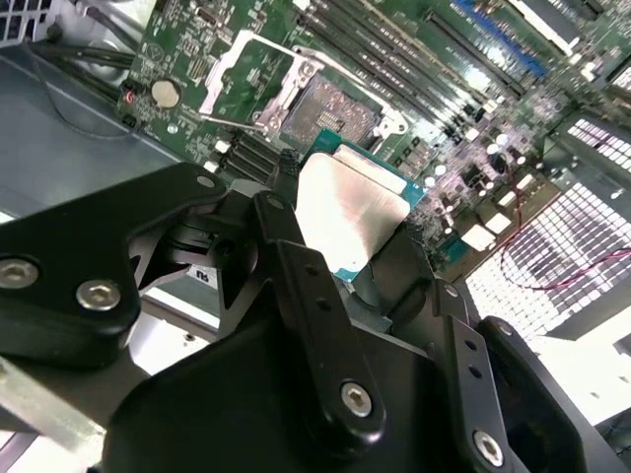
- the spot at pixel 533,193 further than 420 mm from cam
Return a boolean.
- False
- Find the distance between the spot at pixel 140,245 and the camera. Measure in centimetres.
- Approximately 8.4 cm
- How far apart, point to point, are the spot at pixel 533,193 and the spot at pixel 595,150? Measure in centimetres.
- Approximately 5.8 cm
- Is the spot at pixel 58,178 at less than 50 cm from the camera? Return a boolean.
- True
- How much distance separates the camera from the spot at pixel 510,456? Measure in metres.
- Approximately 0.066 m
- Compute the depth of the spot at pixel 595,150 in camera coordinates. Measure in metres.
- Approximately 0.250 m
